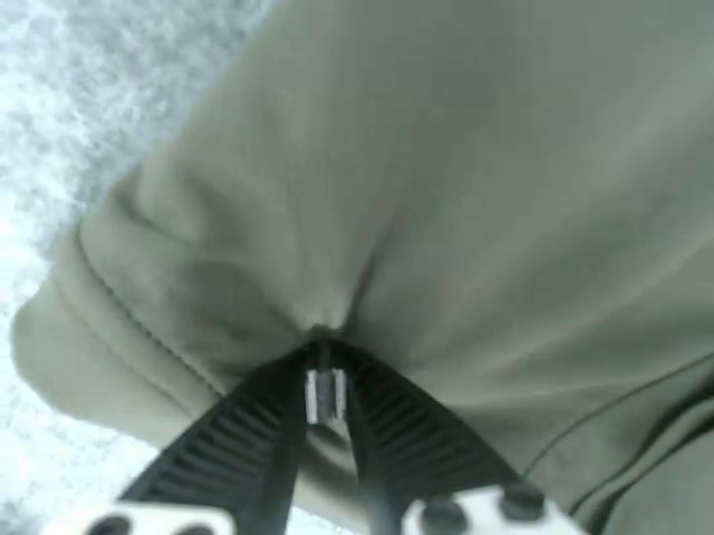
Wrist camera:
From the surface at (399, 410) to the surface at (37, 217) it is 8.1 cm.
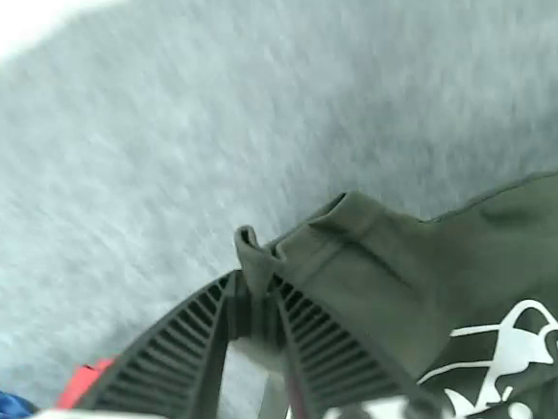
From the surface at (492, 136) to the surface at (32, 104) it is 35.7 cm.
